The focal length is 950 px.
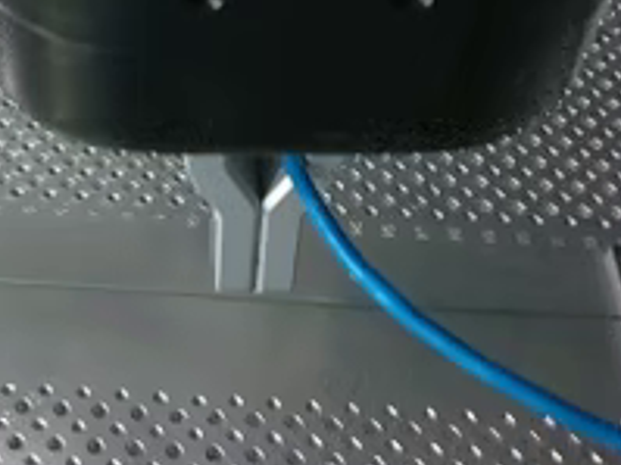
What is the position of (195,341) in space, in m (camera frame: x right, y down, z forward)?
(-0.063, 0.060, 0.514)

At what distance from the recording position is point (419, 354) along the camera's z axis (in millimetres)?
529

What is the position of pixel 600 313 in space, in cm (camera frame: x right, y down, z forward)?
(16.2, 4.6, 56.3)

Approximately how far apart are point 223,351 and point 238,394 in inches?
1.09

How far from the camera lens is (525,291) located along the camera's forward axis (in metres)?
0.567

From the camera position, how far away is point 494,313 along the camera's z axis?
0.554m

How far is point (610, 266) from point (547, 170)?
0.265ft

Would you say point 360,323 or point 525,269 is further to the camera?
point 525,269

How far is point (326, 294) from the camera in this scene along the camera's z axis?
21.51 inches

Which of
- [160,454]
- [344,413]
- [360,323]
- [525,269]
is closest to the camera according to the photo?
[160,454]

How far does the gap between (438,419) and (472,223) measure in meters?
0.141

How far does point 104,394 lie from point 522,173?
30.5 cm

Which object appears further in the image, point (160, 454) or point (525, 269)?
point (525, 269)

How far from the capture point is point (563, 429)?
51.1 centimetres

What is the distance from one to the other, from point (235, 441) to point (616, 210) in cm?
28.8

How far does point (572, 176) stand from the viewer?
63.2cm

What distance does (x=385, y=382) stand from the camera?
1.687 feet

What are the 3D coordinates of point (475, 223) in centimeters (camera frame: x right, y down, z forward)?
(9.9, -0.6, 59.5)

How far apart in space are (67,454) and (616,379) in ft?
0.961

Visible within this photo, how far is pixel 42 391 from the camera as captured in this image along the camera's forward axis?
19.06 inches

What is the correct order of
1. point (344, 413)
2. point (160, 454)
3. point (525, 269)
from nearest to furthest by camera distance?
point (160, 454), point (344, 413), point (525, 269)

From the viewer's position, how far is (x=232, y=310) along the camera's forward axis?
53.1 cm

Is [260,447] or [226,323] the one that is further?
[226,323]
